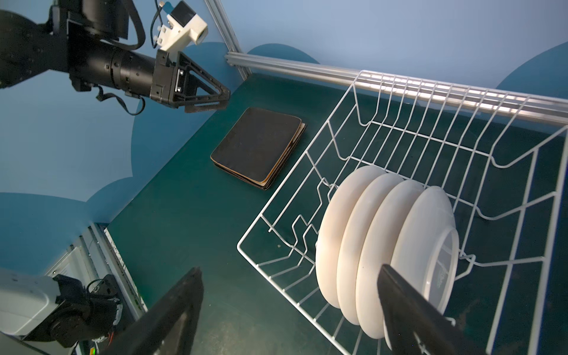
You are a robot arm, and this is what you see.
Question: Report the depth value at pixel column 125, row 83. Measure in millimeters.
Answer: 281 mm

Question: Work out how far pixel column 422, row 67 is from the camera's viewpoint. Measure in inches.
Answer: 17.6 in

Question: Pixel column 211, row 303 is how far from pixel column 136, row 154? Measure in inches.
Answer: 20.2 in

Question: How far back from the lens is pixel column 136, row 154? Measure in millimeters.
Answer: 650 mm

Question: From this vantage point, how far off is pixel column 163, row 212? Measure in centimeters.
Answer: 56.9 cm

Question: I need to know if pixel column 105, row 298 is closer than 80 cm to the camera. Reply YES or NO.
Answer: YES

